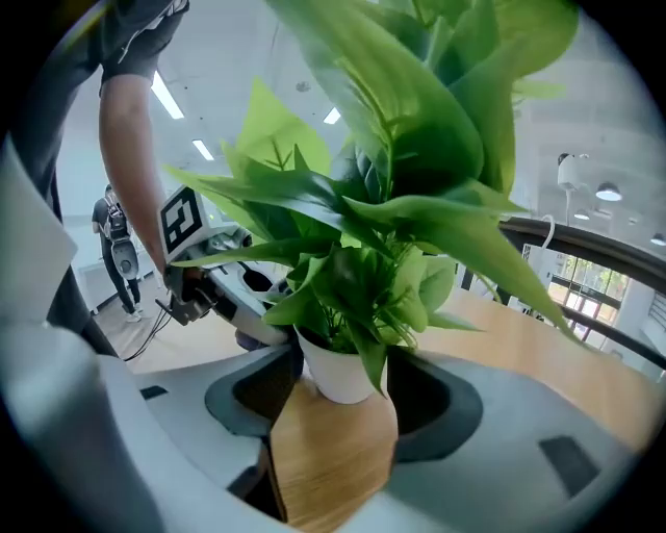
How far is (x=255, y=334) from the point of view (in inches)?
5.78

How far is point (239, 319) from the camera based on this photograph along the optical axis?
141 millimetres

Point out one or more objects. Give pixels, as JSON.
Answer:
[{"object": "white pot", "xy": [338, 374]}]

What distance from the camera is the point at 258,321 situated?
14.4 cm
